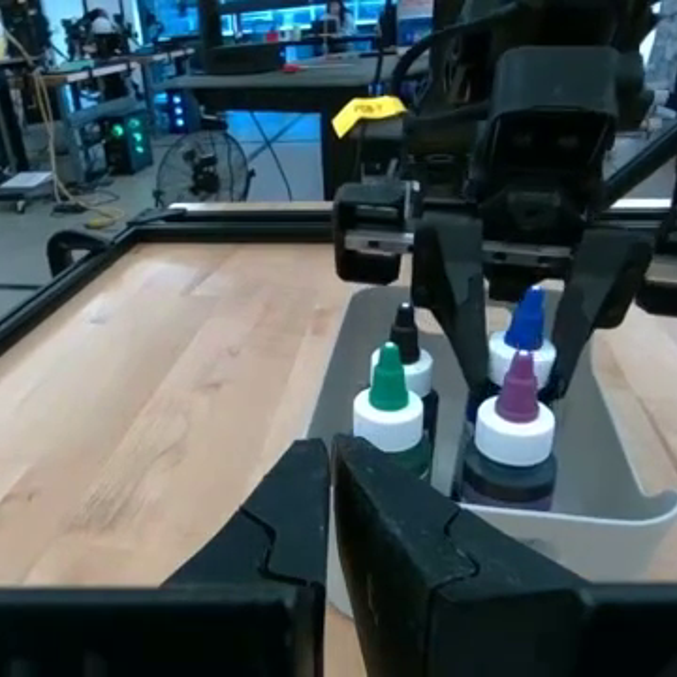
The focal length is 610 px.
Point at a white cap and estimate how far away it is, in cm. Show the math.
Pixel: (512, 442)
Edge pixels: (476, 428), (551, 437)
Span in the image = √((551 − 476)² + (437 − 428)²) = 76 px
True span ≈ 2.7 cm
Depth = focal length × true span / span in the image = 610 × 2.7 / 76 = 21.7 cm
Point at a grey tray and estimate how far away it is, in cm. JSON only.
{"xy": [604, 527], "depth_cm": 20.4}
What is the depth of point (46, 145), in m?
4.22
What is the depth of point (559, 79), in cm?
25.2
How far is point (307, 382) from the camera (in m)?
0.45
